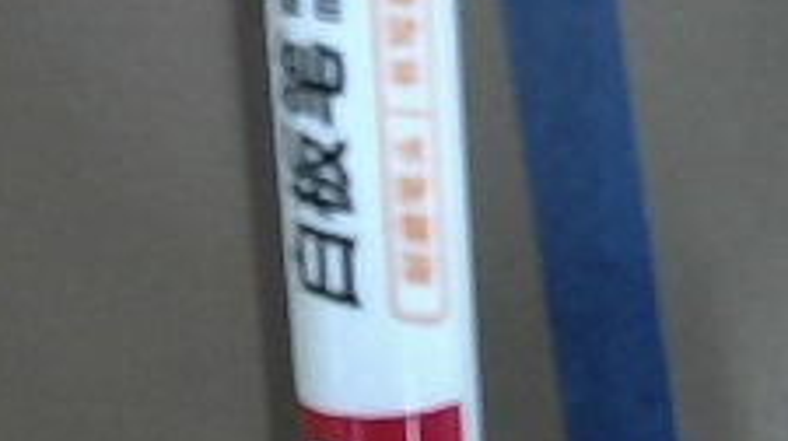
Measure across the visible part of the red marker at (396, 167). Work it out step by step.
True size ≈ 1.5 cm
Edge pixels: (279, 176), (464, 163)
Apparent size = √((464 − 279)² + (176 − 163)²) = 185 px
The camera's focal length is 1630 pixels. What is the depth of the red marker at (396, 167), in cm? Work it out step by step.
Depth = focal length × true size ÷ apparent size = 1630 × 1.5 ÷ 185 = 13.2 cm
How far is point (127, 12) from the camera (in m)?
0.139
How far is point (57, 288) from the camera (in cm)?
14.3
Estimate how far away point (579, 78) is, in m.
0.143
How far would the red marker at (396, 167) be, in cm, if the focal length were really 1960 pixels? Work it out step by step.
Depth = focal length × true size ÷ apparent size = 1960 × 1.5 ÷ 185 = 15.9 cm
